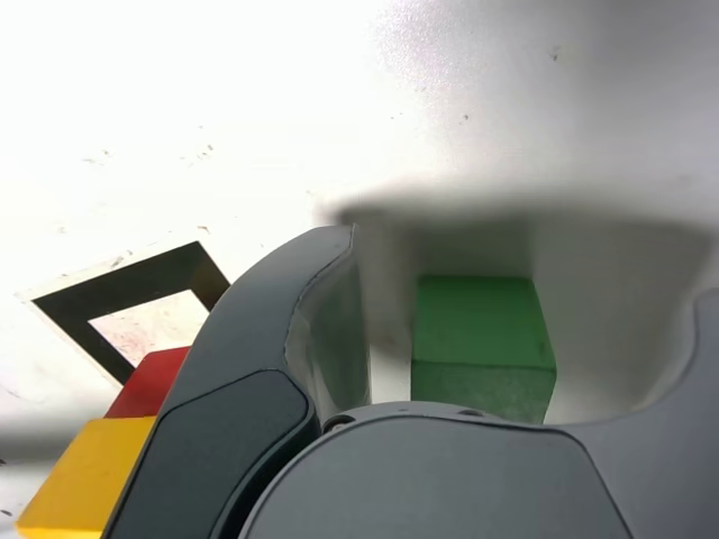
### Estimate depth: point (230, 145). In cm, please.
13.5 centimetres

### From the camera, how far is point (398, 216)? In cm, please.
14.2 centimetres

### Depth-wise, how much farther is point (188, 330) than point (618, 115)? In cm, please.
7.7 centimetres

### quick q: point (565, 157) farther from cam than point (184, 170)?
nope

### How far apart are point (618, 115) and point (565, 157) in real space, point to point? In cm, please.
1.6 centimetres

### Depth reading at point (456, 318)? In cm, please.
13.4 centimetres

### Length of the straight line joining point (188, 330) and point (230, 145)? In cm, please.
9.3 centimetres

